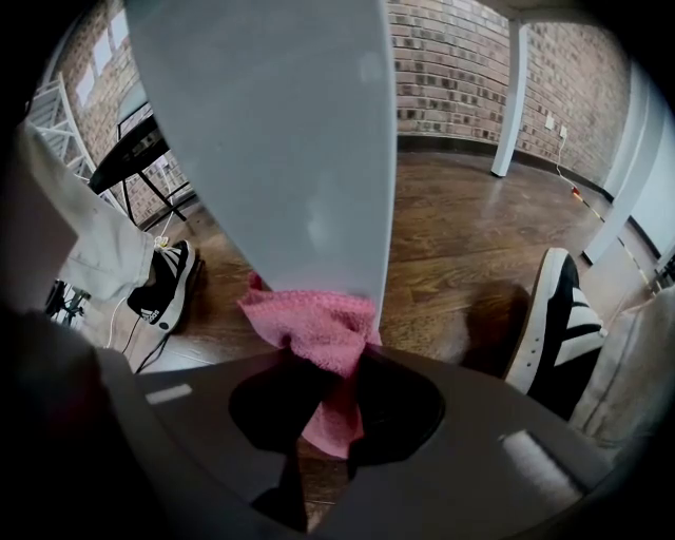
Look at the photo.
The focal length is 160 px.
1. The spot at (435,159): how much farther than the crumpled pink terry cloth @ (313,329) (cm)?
52.2 cm
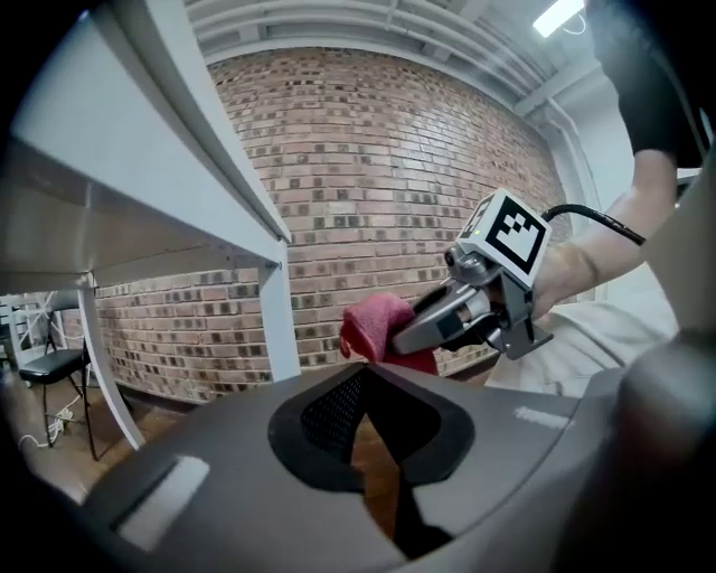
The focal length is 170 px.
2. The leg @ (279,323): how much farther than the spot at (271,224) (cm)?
7.2 cm
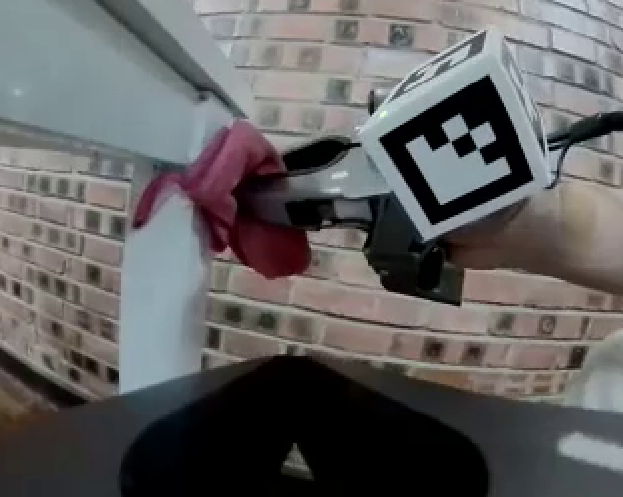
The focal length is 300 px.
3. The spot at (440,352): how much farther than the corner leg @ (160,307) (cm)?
33.7 cm
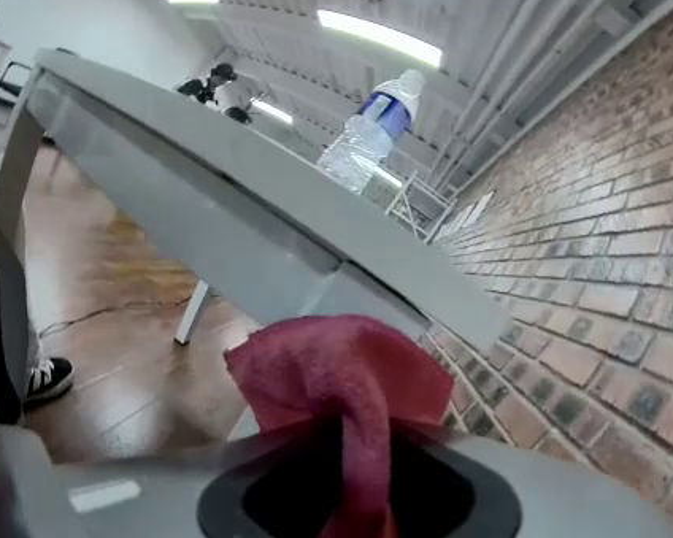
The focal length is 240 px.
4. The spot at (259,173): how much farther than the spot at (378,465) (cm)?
2.9 cm
